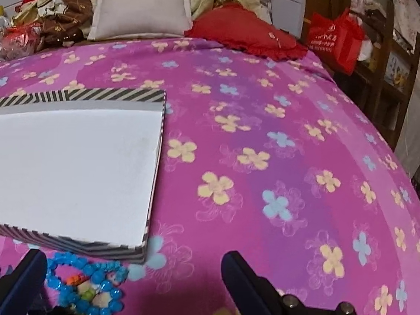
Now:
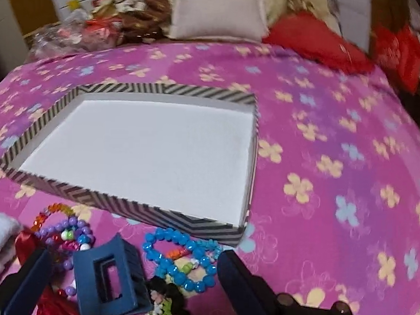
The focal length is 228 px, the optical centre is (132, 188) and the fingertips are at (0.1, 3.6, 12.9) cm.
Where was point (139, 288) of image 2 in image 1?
out of view
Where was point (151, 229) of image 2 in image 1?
[50, 254]
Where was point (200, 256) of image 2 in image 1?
[99, 281]
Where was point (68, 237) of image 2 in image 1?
out of view
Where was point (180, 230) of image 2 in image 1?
[77, 254]
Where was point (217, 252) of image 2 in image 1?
[119, 274]
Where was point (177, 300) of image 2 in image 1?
out of view
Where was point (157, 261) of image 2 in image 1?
[58, 289]
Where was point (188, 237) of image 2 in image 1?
[85, 261]
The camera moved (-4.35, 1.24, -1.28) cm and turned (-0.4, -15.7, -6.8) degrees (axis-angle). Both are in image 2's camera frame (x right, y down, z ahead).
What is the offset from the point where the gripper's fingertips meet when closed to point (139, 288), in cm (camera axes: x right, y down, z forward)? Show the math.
Match in image 1: out of view, so can't triangulate
Depth ≈ 15.8 cm
Right of the camera ≈ 0.6 cm
Down from the camera ≈ 7.4 cm
From the fingertips = (right, down, depth) − fingertips = (0.6, 7.4, 15.8) − (0.1, 3.6, 12.9) = (0.5, 3.8, 2.9) cm
If I closed now, would that point be between the fingertips? no
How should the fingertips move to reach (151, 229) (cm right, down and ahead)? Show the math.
Match in image 1: (50, 254)
Lens distortion: too large to triangulate
Depth ≈ 21.9 cm
Right of the camera = (x − centre x) × depth / focal length = (151 − 132) × 21.9 / 228 = 1.8 cm
Down from the camera = (y − centre y) × depth / focal length = (229 − 188) × 21.9 / 228 = 3.9 cm
From the fingertips = (right, down, depth) − fingertips = (1.8, 3.9, 21.9) − (0.1, 3.6, 12.9) = (1.7, 0.3, 9.0) cm
If I closed now, would that point be between the fingertips? no
